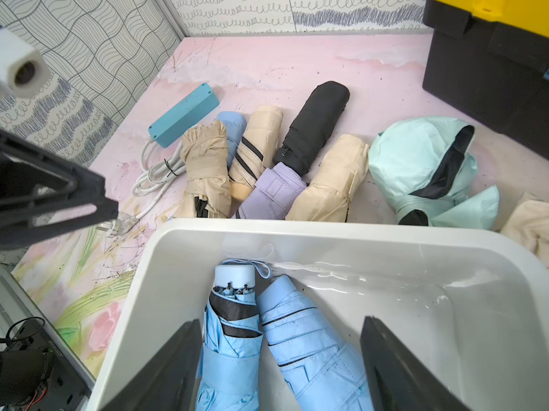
Input: please estimate depth for pixel (271, 126)
Report lengths in centimeters. Format: JSON
Output: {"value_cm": 37.6}
Input: Give me the range from the camera to pixel (69, 38). Report lengths in centimeters. Format: JSON
Output: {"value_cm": 52.2}
Input: So how far away from us is pixel (507, 72) in this picture? Report lengths in centimeters. Format: JSON
Output: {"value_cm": 24.0}
Input: I need to know which of pixel (42, 295) and pixel (409, 100) is farther from the camera. Format: JSON
Output: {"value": "pixel (42, 295)"}
Input: Which is nearer to us in this shot, pixel (208, 357) or pixel (432, 100)? Format: JSON
Output: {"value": "pixel (208, 357)"}
